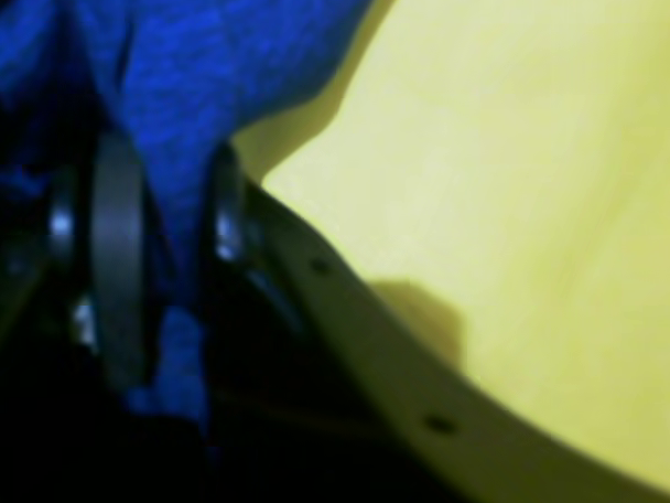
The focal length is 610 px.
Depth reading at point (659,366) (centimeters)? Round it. 12 cm
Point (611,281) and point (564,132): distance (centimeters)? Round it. 3 cm
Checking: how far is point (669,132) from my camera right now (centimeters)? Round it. 11 cm
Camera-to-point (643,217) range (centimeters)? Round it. 12 cm
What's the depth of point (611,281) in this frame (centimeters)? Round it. 12 cm
